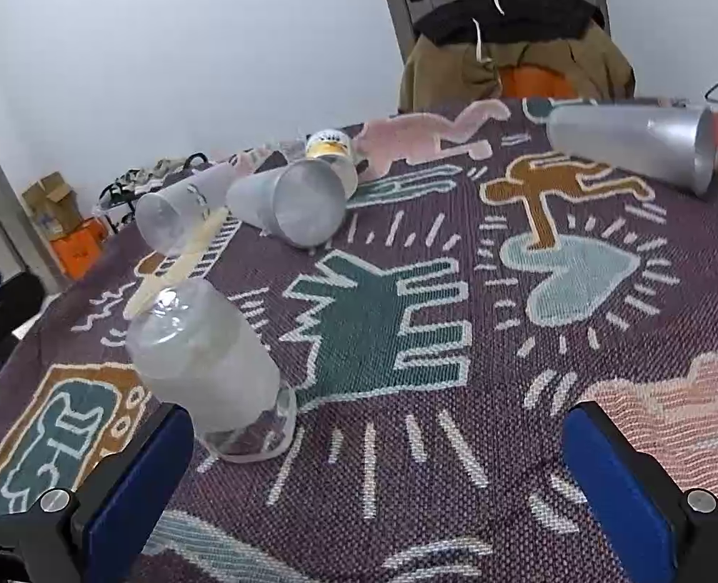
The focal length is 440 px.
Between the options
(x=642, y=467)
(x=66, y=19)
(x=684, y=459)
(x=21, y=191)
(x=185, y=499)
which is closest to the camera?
(x=642, y=467)

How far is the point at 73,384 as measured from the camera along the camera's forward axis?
0.362m

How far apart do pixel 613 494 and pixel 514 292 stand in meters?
0.238

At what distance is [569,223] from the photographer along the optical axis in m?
0.347

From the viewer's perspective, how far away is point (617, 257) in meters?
0.296

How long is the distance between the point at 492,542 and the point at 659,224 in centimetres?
29.2

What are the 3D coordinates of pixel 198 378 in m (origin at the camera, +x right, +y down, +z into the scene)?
(-0.081, 0.044, 0.209)

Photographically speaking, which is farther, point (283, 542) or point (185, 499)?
point (185, 499)

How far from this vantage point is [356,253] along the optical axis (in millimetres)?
400

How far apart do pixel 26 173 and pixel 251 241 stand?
2.708 m

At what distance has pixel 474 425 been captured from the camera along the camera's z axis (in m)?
0.231

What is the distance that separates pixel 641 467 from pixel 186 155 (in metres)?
2.260

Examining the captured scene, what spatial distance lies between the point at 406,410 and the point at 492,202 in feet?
0.795

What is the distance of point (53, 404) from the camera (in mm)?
345

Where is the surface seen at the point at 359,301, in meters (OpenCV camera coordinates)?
(0.000, 0.008, 0.346)

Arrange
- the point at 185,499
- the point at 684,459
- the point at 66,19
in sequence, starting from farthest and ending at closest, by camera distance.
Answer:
1. the point at 66,19
2. the point at 185,499
3. the point at 684,459

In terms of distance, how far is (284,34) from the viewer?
159.6 cm

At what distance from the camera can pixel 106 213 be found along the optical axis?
198.5cm

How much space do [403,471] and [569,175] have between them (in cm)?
34.5

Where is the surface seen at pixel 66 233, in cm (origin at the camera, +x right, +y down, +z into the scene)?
(-180.7, -34.4, 226.8)

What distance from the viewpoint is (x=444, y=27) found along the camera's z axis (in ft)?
3.169

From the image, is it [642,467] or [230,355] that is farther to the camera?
[230,355]

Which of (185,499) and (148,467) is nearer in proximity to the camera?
(148,467)
